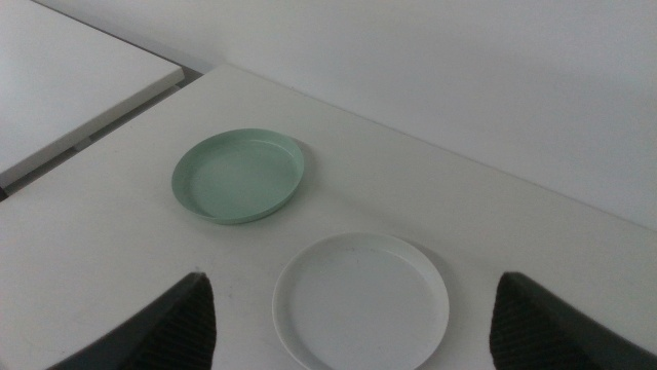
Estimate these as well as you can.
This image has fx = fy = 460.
- the green bowl @ [238, 175] width estimate: 18.3cm
- the white bowl @ [361, 303] depth: 51.8cm
